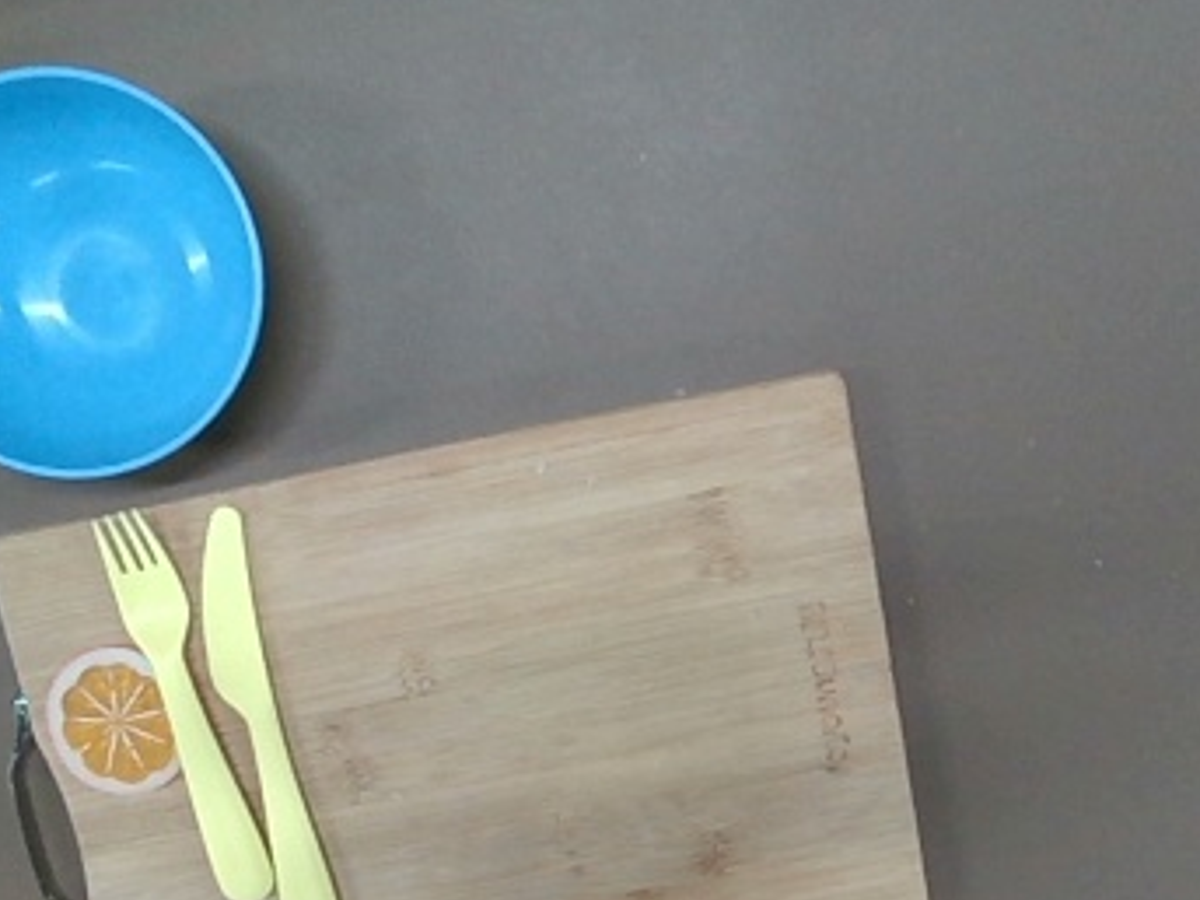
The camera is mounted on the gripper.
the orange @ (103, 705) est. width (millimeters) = 45
